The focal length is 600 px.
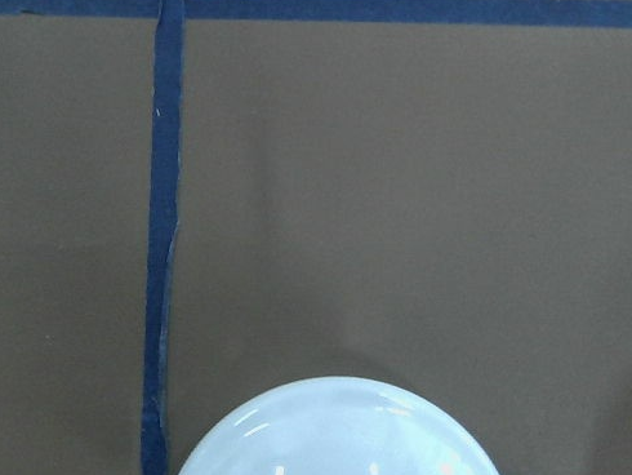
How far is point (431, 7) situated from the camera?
0.661 ft

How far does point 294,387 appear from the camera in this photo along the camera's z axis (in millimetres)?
188

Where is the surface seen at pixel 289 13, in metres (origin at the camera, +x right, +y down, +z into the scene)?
(-0.009, -0.075, 0.200)

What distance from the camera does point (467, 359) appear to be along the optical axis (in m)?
0.200

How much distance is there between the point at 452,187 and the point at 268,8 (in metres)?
0.085

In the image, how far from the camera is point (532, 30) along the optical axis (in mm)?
203

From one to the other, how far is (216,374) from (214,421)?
0.60 inches

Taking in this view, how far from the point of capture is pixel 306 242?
198 millimetres

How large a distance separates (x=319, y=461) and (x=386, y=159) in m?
0.099

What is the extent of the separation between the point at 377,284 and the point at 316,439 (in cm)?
5.3

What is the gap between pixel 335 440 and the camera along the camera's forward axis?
0.188 metres

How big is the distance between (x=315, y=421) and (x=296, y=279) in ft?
0.148

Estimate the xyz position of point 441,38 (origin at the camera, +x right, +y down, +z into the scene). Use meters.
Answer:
(0.042, -0.066, 0.202)

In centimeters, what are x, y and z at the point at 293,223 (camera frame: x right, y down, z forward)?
(-0.8, -0.4, 19.8)

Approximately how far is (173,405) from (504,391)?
0.357 ft

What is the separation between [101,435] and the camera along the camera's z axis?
0.194 metres

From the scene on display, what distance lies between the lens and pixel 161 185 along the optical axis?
0.645ft

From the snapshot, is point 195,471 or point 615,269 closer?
point 195,471

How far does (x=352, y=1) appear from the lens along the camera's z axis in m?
0.200
